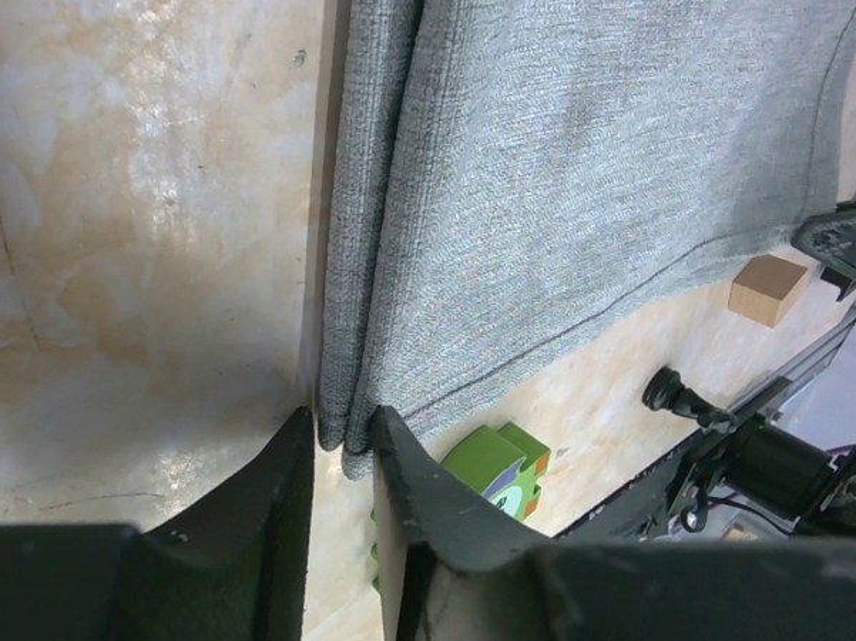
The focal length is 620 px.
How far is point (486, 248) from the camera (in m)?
0.158
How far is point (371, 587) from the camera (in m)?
0.224
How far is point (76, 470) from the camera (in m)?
0.116
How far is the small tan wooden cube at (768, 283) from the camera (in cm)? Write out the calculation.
Real size ≈ 3.4 cm
Edge pixels: (753, 320), (779, 258)
Size in the image = sqrt((779 - 753)^2 + (320 - 258)^2) = 67 px
Distance = focal length * real size / size in the image = 620 * 3.4 / 67 = 31.5 cm
